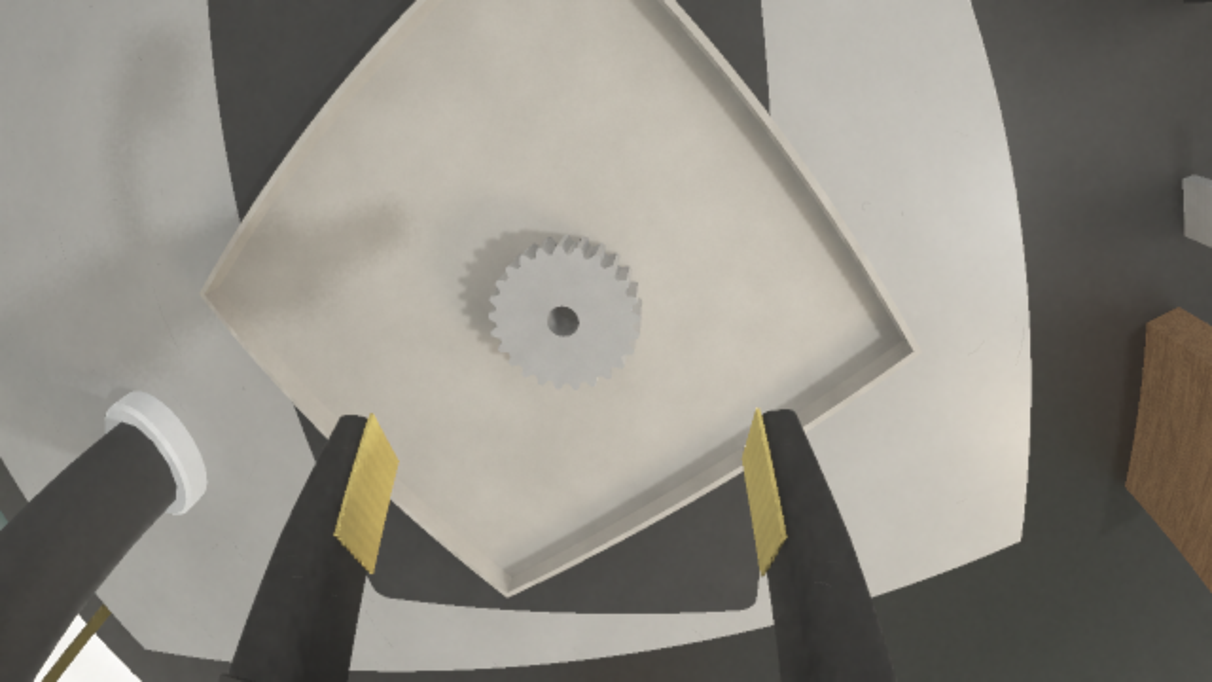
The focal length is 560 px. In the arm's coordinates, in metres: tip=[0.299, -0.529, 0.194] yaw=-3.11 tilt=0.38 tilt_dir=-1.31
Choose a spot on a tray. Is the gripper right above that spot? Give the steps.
Tray: at (510, 173)
Going straight down, the gripper lands at: (613, 268)
Error right in the image ≈ -0.040 m
Error up in the image ≈ 0.032 m
Image right, in the arm's axes = (cos(yaw), sin(yaw)) = (cos(-3.11), sin(-3.11)) = (-1.000, -0.032)
Image up, in the arm's axes = (-sin(yaw), cos(yaw)) = (0.032, -1.000)
Move = error right × image right + error up × image up = -0.040 × (-1.000, -0.032) + 0.032 × (0.032, -1.000) = (0.041, -0.031) m
Target = tip + move = (0.299, -0.529) + (0.041, -0.031) = (0.340, -0.560) m
Length of the move = √(0.041² + (-0.031)²) = 0.051 m
Lined up (within 0.02 m)? 0.051 ≥ 0.02, so no
